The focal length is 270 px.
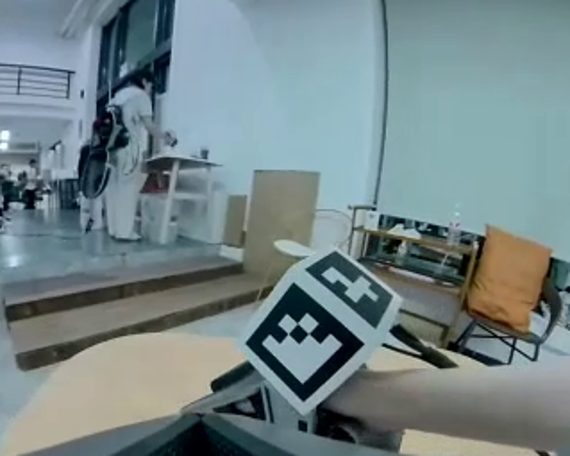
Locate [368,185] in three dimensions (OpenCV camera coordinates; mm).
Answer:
(586, -303, 1982)

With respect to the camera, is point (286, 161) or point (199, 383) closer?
point (199, 383)

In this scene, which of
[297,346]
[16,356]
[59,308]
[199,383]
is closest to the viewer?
[297,346]

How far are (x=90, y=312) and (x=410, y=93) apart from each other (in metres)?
2.508

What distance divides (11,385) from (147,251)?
53.63 inches

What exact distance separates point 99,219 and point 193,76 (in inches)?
77.28

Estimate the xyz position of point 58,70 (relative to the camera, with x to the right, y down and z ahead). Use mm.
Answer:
(-3675, -3074, 3519)

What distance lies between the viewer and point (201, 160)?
217.5 centimetres

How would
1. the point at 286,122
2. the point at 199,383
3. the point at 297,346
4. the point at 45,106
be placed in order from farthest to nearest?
1. the point at 45,106
2. the point at 286,122
3. the point at 199,383
4. the point at 297,346

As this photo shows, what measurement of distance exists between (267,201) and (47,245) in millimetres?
1866

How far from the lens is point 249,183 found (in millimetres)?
2466

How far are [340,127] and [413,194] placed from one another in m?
0.678

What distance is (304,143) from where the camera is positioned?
218.2 centimetres

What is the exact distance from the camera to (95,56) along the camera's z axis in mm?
3684

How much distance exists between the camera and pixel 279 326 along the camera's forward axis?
157 millimetres

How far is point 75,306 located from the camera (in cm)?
112.3

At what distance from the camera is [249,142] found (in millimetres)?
2466

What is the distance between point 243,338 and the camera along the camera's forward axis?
0.164 meters

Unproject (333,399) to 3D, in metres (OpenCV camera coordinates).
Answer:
(0.038, 0.112, 0.164)

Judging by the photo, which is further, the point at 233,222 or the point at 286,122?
the point at 233,222

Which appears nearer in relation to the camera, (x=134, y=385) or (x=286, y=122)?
(x=134, y=385)

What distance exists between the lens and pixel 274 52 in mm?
2288

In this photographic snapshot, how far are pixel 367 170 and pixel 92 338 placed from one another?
1.943 m
